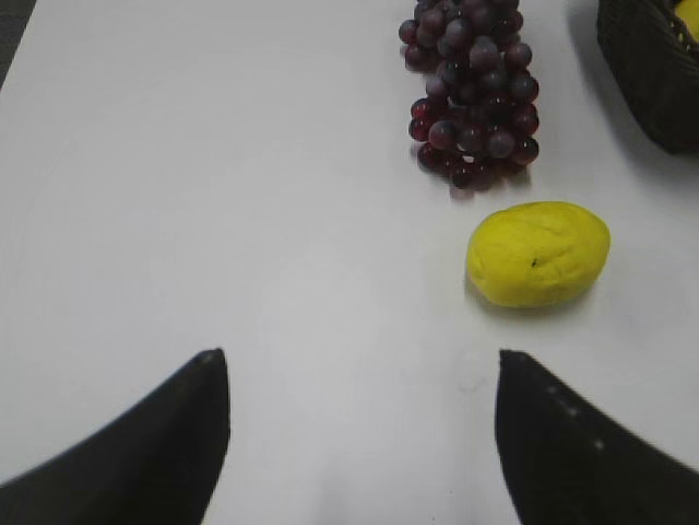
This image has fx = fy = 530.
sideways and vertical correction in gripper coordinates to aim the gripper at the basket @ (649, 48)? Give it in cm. Move 18.6 centimetres to the right and 7.0 centimetres up.
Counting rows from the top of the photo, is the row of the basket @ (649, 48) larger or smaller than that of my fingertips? The row number is smaller for the basket @ (649, 48).
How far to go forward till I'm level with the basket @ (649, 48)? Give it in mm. 268 millimetres.
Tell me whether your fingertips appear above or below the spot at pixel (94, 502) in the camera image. In the camera image, the fingertips are above the spot at pixel (94, 502).
